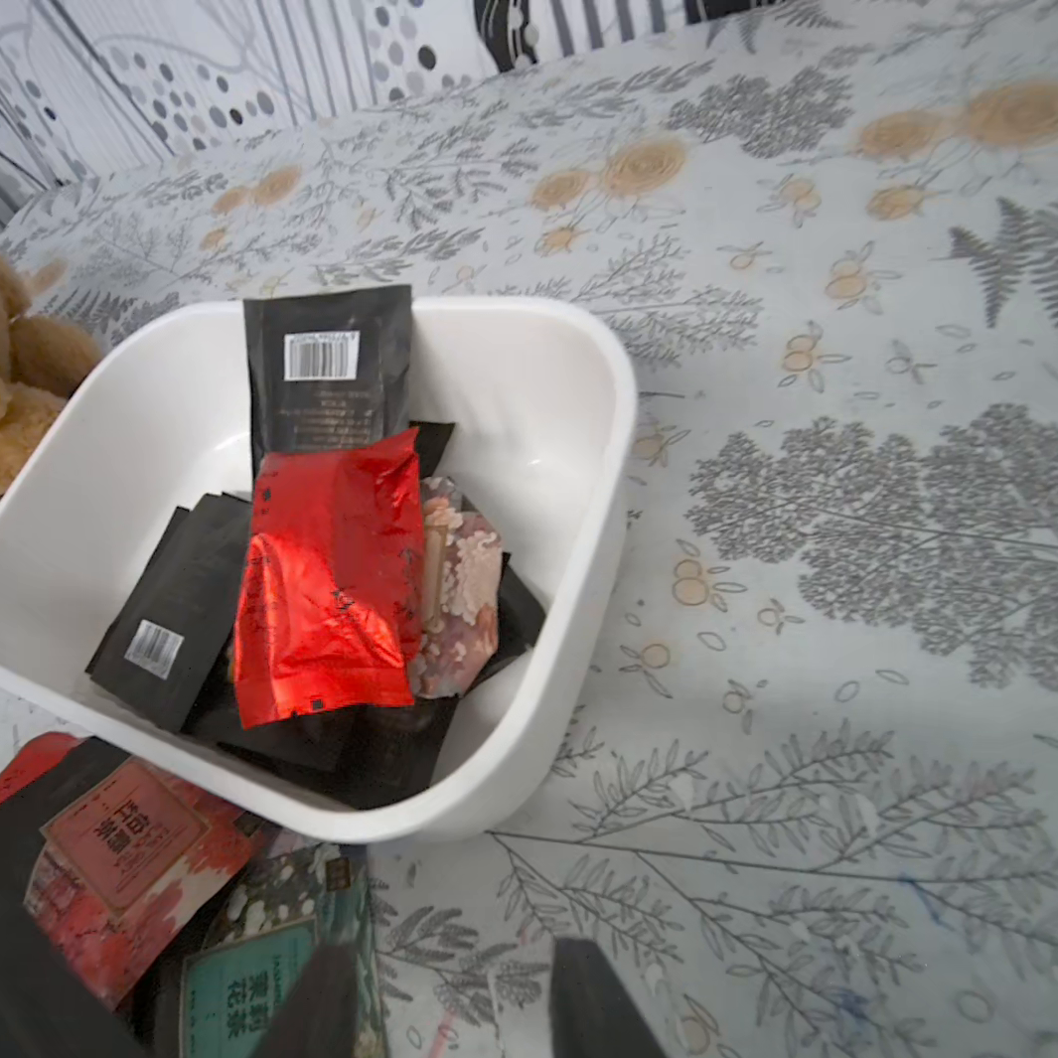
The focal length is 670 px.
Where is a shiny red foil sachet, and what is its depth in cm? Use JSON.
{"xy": [333, 573], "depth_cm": 19.0}
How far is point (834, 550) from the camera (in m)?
0.208
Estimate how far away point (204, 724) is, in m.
0.231
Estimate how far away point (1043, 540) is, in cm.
18.8
